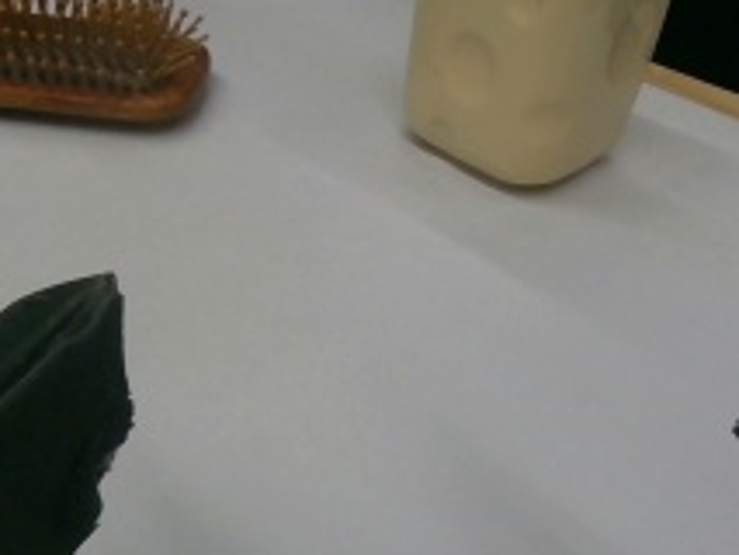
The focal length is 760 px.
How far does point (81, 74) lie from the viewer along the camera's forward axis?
0.318m

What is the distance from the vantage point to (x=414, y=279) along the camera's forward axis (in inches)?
10.38

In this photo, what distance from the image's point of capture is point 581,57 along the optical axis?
27.8cm

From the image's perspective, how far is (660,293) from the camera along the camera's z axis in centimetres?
27.4

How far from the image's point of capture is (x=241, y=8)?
1.521 feet

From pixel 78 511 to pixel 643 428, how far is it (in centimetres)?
17.9

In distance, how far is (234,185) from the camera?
30.0cm

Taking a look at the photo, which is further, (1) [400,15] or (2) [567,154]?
(1) [400,15]

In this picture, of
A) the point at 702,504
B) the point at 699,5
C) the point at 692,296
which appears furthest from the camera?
the point at 699,5

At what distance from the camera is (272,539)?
177 mm

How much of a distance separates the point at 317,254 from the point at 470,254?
0.057 metres

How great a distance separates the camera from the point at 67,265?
0.248m

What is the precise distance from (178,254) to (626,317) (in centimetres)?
15.5

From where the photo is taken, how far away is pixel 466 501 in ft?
0.630

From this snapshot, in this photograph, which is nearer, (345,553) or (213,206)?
(345,553)

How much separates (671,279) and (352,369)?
0.133m

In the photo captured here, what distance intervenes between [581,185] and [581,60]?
2.69 inches

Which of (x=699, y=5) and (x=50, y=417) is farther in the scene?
(x=699, y=5)

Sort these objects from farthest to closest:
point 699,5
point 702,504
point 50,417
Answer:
point 699,5 > point 702,504 > point 50,417

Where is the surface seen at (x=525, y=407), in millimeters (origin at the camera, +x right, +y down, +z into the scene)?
(46, 38, 221)

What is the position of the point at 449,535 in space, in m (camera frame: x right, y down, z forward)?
(0.019, 0.063, 0.183)

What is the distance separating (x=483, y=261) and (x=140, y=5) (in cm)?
20.5

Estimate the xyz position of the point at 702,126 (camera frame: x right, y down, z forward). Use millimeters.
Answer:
(176, -80, 398)
